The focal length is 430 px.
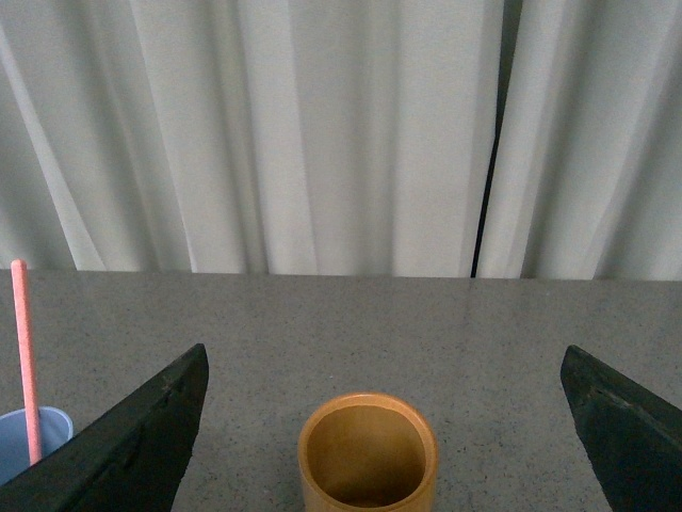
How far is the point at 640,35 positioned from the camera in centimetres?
47.0

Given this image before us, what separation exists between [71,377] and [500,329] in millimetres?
522

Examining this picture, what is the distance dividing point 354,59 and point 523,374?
417 millimetres

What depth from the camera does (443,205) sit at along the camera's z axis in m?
0.594

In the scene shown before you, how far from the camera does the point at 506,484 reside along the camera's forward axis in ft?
1.171

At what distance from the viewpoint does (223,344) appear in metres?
0.531

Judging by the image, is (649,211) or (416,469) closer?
(416,469)

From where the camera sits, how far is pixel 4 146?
0.597 m

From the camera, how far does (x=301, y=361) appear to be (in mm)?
501

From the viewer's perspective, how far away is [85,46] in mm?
519

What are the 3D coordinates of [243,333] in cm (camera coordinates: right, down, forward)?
(-12.7, 9.3, 54.9)

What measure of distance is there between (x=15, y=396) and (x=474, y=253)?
62.4 cm

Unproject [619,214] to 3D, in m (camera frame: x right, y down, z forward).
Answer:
(0.404, -0.068, 0.610)

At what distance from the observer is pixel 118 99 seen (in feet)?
1.893

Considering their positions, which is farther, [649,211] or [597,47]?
[649,211]

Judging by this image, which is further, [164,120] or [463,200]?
[463,200]

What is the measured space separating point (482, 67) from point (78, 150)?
533mm
